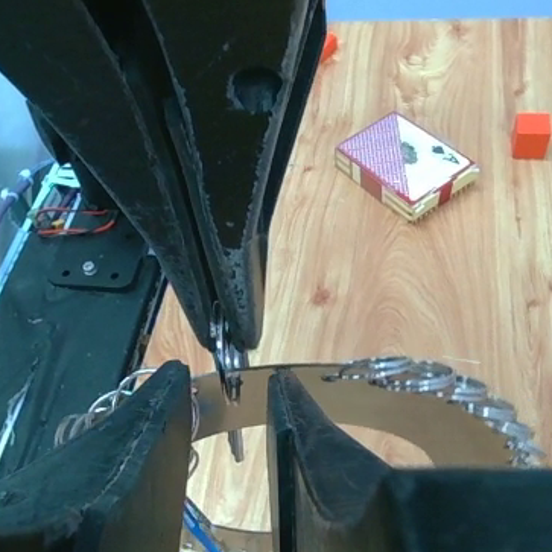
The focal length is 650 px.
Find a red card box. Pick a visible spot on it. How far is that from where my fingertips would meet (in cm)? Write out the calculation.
Where the fingertips would meet: at (227, 379), depth ≈ 14.9 cm
Red card box: at (406, 166), depth ≈ 50.1 cm
Forward = object depth - fingertip depth = 50.1 - 14.9 = 35.2 cm
Right of the fingertips ≈ 12.4 cm
Down from the fingertips ≈ -12.1 cm
Straight-line distance = √(forward² + right² + down²) = √(35.2² + 12.4² + (-12.1)²) = 39.2 cm
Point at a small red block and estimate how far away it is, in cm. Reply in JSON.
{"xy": [531, 134], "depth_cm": 50.0}
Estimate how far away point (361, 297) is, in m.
0.460
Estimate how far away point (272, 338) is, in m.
0.450
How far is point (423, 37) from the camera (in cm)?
62.8
